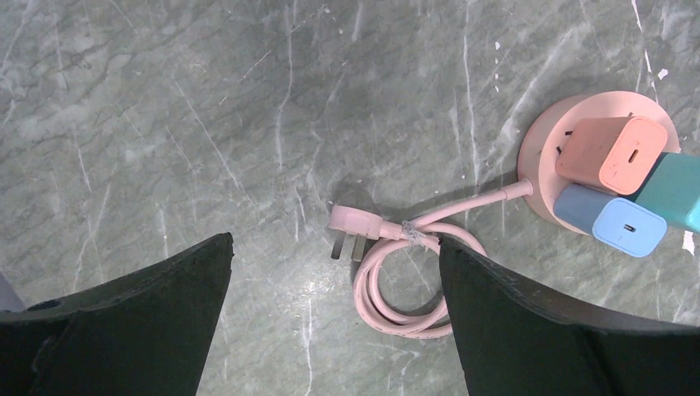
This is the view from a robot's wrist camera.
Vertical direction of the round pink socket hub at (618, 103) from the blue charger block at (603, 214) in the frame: up
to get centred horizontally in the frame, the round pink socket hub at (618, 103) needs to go left.
